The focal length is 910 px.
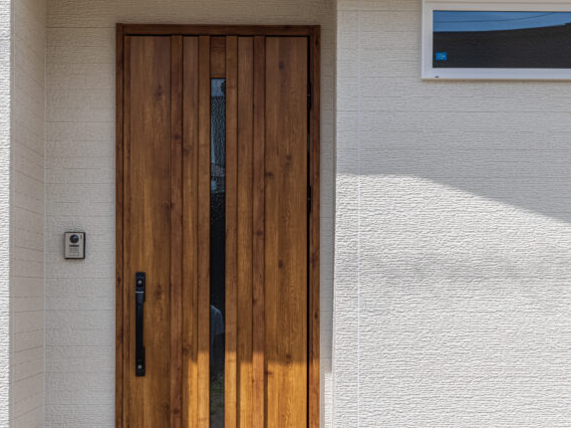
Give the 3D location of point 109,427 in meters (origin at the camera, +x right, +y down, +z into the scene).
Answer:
(-0.86, 1.04, 4.38)

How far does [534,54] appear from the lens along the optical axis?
431 cm

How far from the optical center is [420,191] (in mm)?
4207

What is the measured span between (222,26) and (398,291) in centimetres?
155

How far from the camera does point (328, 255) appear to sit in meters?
4.46

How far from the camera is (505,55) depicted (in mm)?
4302

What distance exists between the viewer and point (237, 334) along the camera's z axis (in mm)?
4427

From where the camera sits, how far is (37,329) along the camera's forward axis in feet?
13.9

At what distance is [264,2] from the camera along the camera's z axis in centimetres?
453

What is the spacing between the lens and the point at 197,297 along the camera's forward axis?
4425mm

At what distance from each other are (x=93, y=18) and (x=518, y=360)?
2596mm

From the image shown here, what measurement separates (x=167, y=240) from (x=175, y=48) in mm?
949

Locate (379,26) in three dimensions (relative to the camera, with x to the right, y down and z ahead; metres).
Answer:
(0.43, -0.86, 4.23)

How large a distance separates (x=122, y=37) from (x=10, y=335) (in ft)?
5.18

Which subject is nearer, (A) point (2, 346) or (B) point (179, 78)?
(A) point (2, 346)

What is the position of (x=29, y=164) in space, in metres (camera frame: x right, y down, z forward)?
(-1.17, -0.23, 4.10)

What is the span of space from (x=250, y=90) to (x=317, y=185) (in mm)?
573

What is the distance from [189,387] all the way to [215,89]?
1.47 metres

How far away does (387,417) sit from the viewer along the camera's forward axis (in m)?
4.13

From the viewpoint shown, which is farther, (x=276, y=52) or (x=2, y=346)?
(x=276, y=52)
